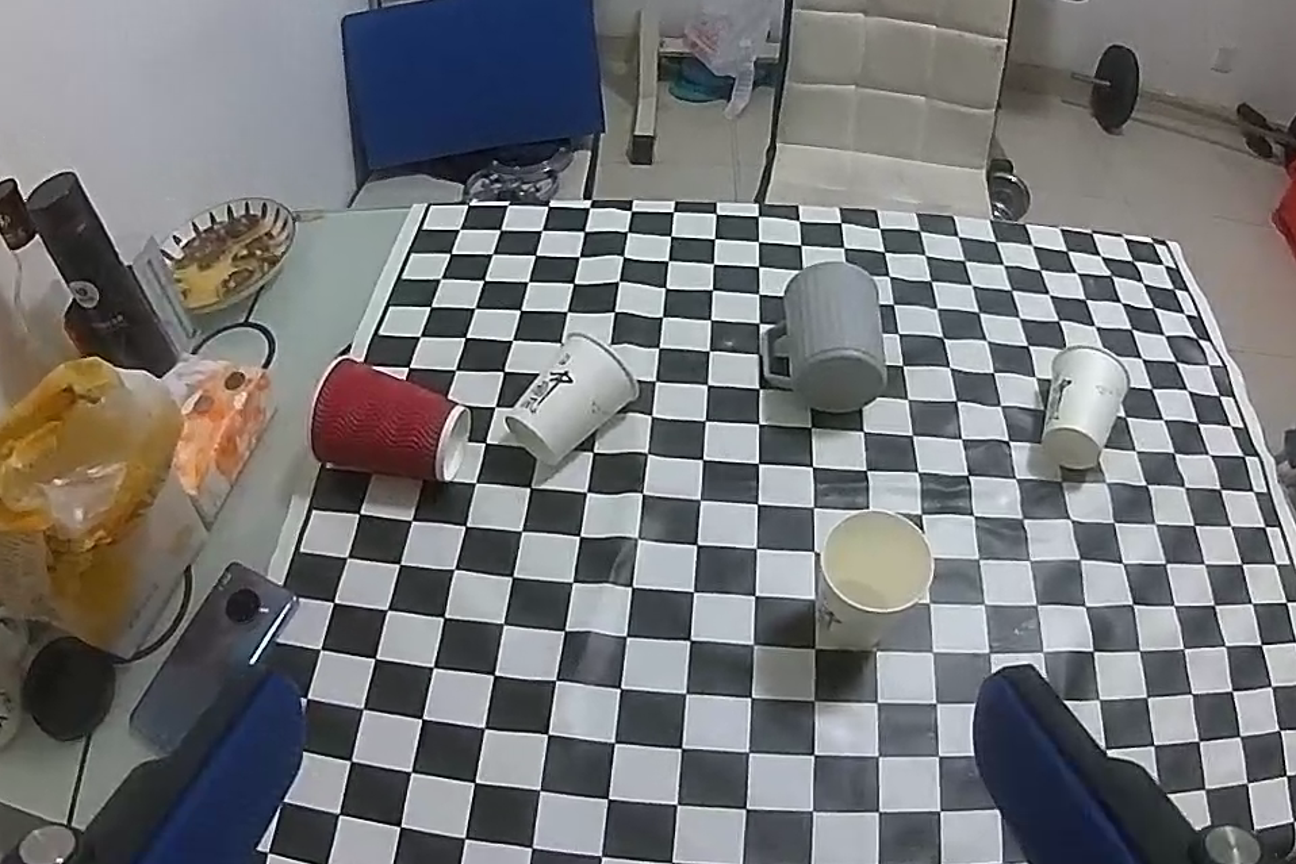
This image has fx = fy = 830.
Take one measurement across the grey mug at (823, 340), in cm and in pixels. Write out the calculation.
True size: about 12.5 cm
Opposite edges: (823, 264), (823, 410)
Size in pixels = 410 - 264 = 146 px
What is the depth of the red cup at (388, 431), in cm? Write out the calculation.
True size: about 7.5 cm
Opposite edges: (375, 472), (405, 379)
Size in pixels = sqrt((405 - 375)^2 + (472 - 379)^2) = 98 px
Distance from the camera = focal length * true size / size in pixels = 830 * 7.5 / 98 = 63.5 cm
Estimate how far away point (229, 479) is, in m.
0.65
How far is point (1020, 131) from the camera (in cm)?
230.3
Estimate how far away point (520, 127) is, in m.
1.42
